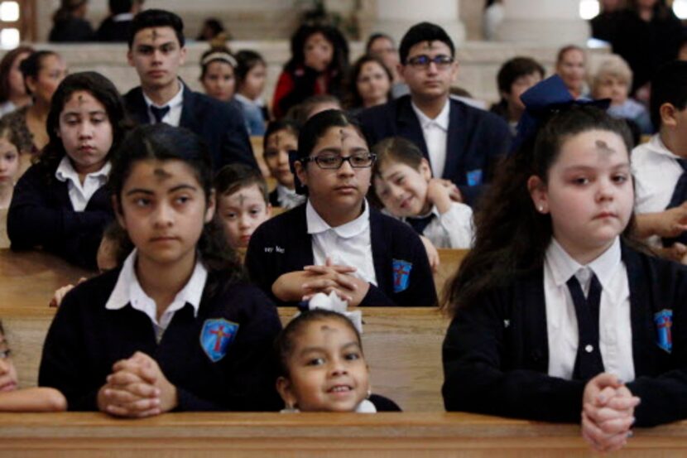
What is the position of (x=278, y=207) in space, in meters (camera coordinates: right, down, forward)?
(-0.33, -0.11, 11.00)

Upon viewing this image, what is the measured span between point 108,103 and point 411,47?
2.95 metres

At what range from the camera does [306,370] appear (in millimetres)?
5979

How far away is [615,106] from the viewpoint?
673 inches

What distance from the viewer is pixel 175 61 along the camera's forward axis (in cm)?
1109

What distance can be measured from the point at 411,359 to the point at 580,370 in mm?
1470

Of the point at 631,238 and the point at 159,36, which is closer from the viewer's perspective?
the point at 631,238

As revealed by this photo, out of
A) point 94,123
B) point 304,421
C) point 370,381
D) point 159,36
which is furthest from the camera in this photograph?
point 159,36

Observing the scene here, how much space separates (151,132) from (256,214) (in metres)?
3.26

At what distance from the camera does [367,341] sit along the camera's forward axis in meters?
7.08

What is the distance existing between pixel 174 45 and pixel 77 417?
5.98 meters

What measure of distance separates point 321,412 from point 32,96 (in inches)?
342

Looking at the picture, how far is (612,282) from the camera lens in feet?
19.1

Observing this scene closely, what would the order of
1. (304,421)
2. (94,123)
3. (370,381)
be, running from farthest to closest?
(94,123)
(370,381)
(304,421)

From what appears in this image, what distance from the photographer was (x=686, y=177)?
8898mm

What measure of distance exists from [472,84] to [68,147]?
42.7 ft

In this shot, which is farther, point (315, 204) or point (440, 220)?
point (440, 220)

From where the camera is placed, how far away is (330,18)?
83.5ft

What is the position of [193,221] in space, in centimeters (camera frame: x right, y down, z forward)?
(-40, -2, 578)

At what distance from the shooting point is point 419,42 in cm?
1142

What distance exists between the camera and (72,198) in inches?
359

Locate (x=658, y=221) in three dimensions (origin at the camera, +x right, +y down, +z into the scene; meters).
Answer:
(1.23, -0.03, 8.42)

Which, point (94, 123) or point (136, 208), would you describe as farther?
point (94, 123)
